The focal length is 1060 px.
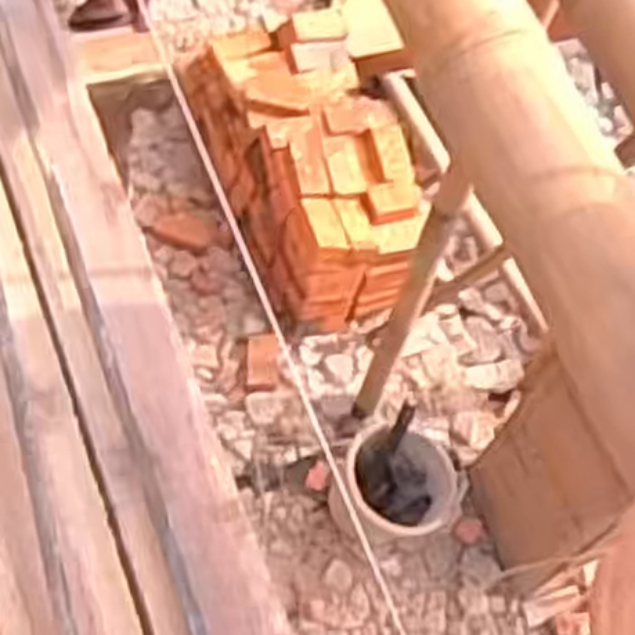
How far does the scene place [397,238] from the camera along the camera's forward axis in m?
2.440

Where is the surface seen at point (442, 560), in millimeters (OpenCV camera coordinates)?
(276, 557, 2471)

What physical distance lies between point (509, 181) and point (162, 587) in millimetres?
239

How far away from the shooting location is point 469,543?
98.41 inches

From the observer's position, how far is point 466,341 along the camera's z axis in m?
2.809

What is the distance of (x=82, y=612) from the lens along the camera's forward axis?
0.439 m

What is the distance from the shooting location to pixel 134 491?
46.9 centimetres

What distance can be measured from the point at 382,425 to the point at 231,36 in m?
1.003

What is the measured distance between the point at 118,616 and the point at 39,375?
119 mm

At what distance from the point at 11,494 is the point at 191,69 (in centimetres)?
253.7

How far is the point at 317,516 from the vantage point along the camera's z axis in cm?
247.4

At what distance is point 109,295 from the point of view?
0.518 meters

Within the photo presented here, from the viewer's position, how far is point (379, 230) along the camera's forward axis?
2.439 meters

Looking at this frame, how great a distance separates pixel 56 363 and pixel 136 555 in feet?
0.331

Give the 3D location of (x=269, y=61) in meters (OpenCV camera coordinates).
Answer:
(-0.124, -0.616, 2.607)

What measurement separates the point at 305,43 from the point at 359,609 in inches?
53.10

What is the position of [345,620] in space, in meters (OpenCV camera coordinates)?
(0.057, 0.673, 2.368)

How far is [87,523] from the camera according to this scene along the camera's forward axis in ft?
1.505
